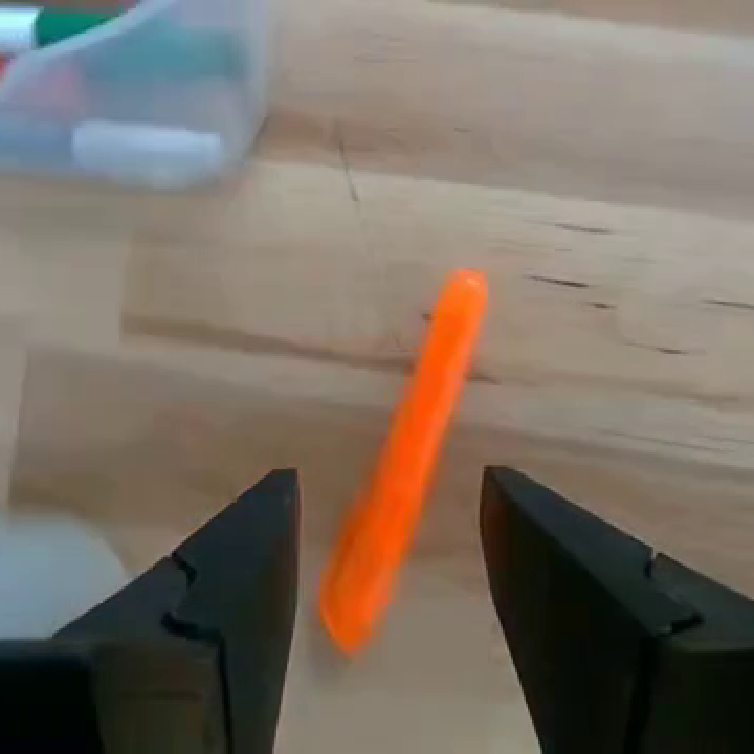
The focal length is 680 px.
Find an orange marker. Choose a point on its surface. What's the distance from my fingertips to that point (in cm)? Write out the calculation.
Where the fingertips would meet: at (401, 495), depth ≈ 10.9 cm
Orange marker: at (403, 466), depth ≈ 15.9 cm
Ahead = object depth − fingertip depth = 15.9 − 10.9 = 5.0 cm
Right of the fingertips ≈ 0.5 cm
Down from the fingertips ≈ 0.2 cm
Distance = √(ahead² + right² + down²) = √(5.0² + 0.5² + 0.2²) = 5.0 cm
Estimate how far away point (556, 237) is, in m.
0.172
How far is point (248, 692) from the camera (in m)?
0.069
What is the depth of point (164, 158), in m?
0.166
